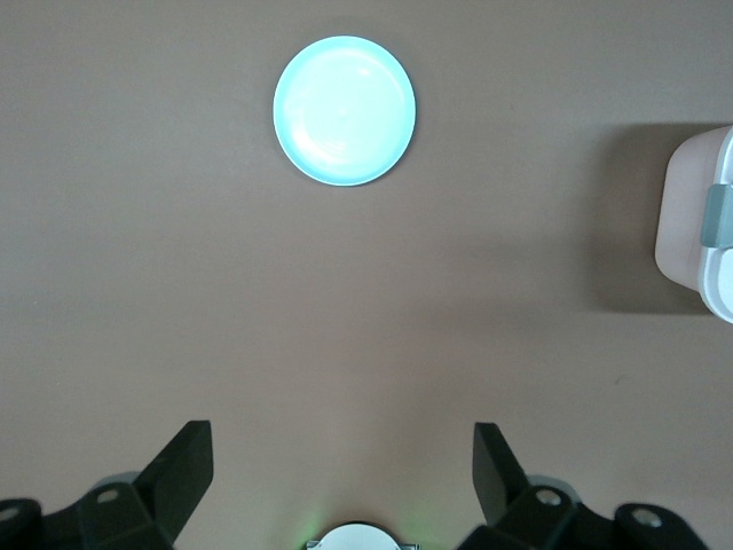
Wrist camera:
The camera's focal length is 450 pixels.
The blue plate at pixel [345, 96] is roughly 0.184 metres across.
